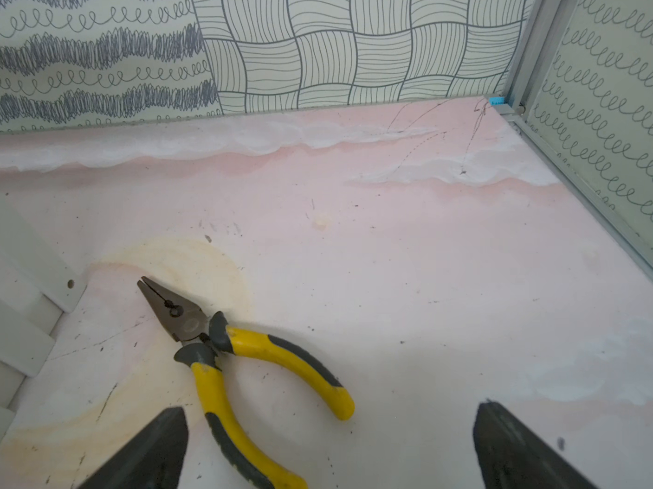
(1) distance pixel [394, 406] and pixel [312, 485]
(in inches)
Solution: 2.1 in
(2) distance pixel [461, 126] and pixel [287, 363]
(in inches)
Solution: 12.0 in
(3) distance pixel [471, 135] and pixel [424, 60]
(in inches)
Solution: 4.9 in
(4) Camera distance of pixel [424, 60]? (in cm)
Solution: 39.0 cm
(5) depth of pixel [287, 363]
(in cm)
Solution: 17.2 cm
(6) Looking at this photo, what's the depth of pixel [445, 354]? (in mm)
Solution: 183 mm
